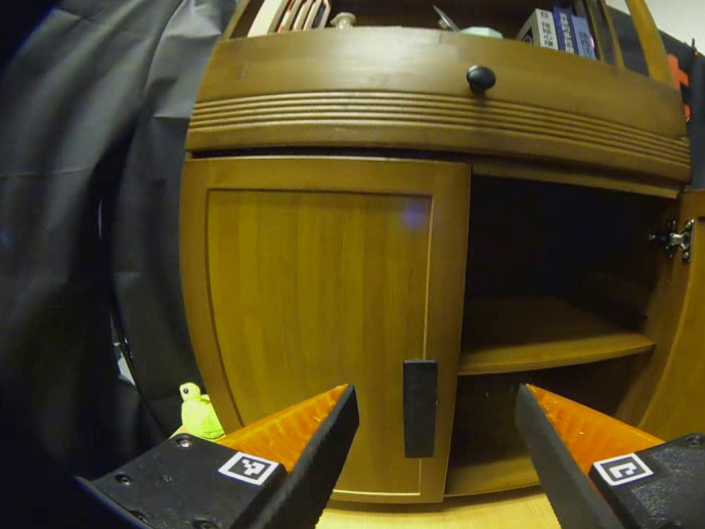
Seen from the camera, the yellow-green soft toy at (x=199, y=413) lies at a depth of 44.1 centimeters.
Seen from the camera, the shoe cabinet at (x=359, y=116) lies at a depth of 24.1 centimeters.
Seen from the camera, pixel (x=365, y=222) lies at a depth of 26.0 centimeters.
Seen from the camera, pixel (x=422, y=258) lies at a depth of 26.3 centimeters.
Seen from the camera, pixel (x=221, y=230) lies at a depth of 27.4 centimeters.
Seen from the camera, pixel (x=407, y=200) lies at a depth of 25.2 centimeters.
